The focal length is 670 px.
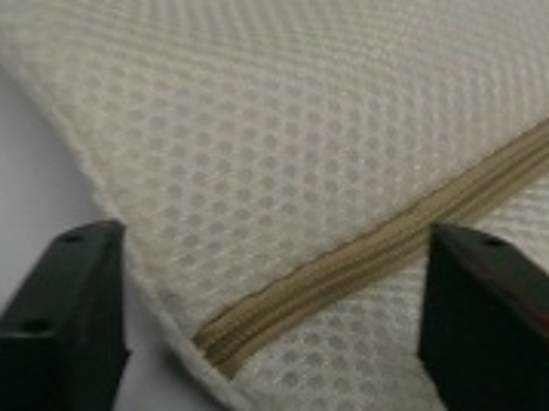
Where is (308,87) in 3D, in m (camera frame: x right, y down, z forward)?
(0.008, -0.030, 0.176)

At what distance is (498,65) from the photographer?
19.8cm

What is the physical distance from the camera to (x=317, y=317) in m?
0.132

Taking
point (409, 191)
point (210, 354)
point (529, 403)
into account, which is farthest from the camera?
point (409, 191)

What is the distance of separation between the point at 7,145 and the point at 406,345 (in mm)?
102

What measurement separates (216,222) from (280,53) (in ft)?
0.194

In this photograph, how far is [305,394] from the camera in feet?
0.383

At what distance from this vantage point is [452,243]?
0.326ft

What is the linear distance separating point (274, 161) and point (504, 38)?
89 mm

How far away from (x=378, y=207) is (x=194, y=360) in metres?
0.065

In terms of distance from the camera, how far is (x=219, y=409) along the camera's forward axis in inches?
4.67

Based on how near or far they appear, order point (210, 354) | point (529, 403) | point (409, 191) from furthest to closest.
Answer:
point (409, 191) → point (210, 354) → point (529, 403)

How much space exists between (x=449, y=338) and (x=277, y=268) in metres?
0.047

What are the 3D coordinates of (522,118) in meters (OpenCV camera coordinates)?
(0.067, -0.023, 0.189)

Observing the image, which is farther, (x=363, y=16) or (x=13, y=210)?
(x=363, y=16)

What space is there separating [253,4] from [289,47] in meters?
0.021

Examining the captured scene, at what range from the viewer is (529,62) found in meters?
0.200

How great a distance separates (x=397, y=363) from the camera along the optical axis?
0.406 ft

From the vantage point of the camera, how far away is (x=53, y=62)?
0.534 feet

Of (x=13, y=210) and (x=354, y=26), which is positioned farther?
(x=354, y=26)

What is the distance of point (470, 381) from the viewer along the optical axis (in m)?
0.092

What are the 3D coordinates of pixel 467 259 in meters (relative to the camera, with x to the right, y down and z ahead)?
(0.026, 0.008, 0.095)

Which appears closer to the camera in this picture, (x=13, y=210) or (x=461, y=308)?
(x=461, y=308)
